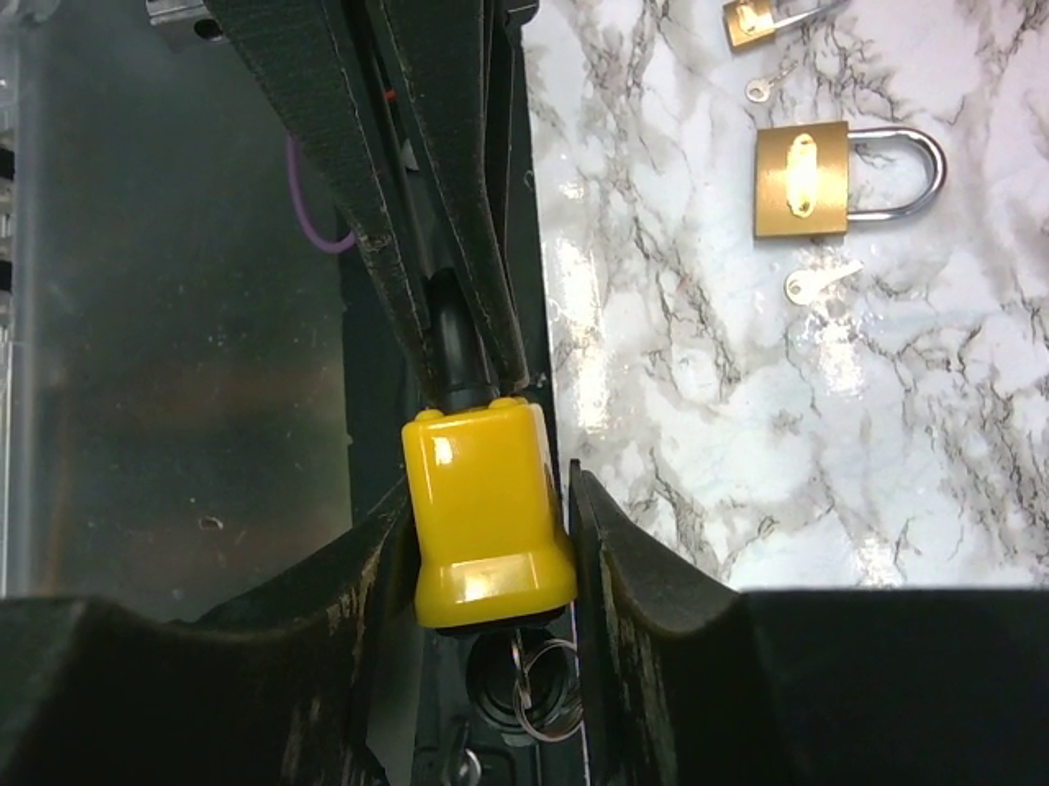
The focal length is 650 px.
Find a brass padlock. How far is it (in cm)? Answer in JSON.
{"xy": [803, 159], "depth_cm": 37.1}
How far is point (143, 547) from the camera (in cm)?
53.6
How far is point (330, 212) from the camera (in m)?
0.50
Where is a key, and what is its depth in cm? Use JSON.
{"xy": [803, 287], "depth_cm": 37.9}
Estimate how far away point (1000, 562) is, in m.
0.33
